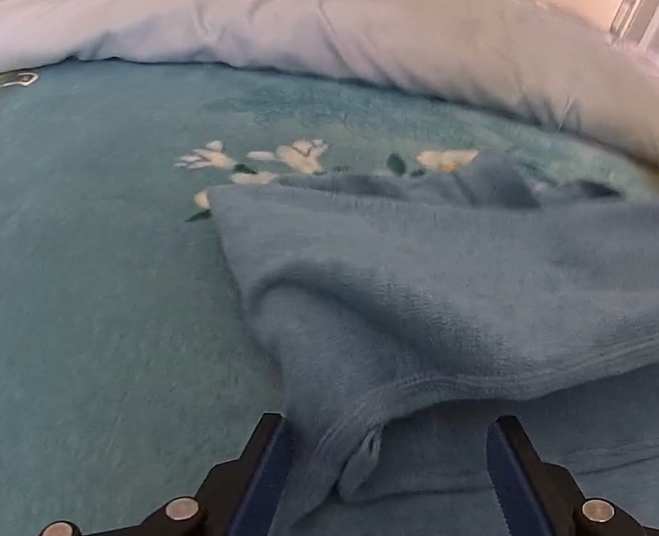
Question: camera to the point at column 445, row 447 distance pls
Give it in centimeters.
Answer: 13.2

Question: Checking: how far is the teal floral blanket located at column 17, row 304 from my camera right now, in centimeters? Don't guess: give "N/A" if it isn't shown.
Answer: 15.7

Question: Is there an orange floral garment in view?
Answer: no

